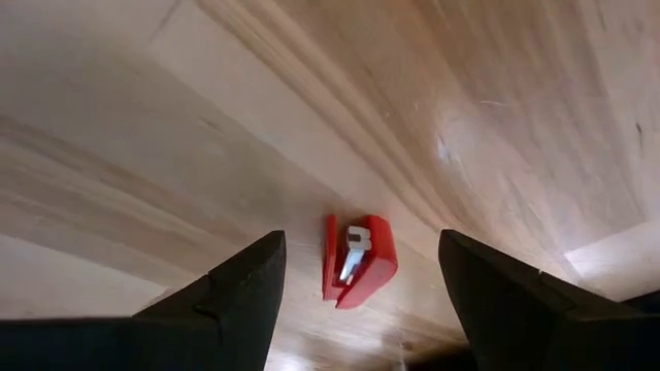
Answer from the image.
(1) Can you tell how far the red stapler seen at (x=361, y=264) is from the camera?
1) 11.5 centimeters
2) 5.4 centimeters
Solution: 1)
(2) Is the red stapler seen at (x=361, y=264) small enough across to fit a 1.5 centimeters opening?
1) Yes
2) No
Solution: 2)
